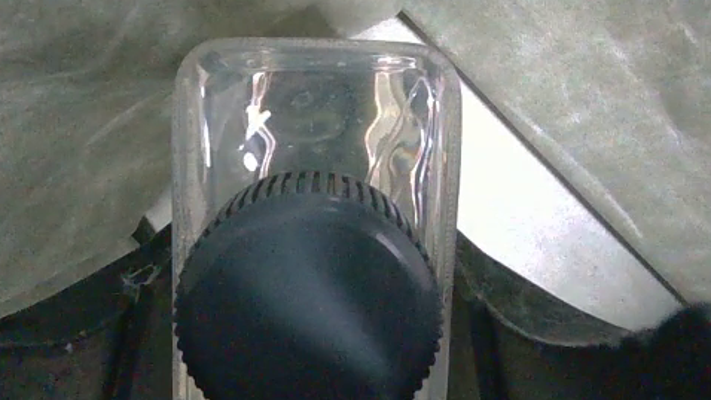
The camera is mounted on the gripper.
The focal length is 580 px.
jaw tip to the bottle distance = 0.06 m.
